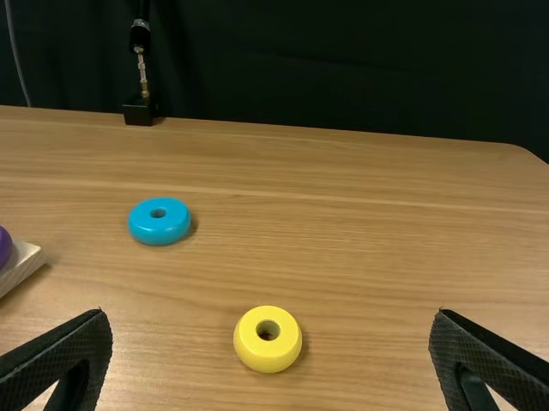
Prompt: Am I right that the spot at pixel (x=244, y=163) is closer to the camera than the spot at pixel (x=398, y=31), or not?
A: Yes
B: No
Response: A

Prompt: Does the gap between the lens and the spot at pixel (x=270, y=152) exceed 28 centimeters?
A: Yes
B: No
Response: A

Prompt: Out of the spot at pixel (x=427, y=251) and the spot at pixel (x=465, y=326), which is closer in?
A: the spot at pixel (x=465, y=326)
B: the spot at pixel (x=427, y=251)
Response: A

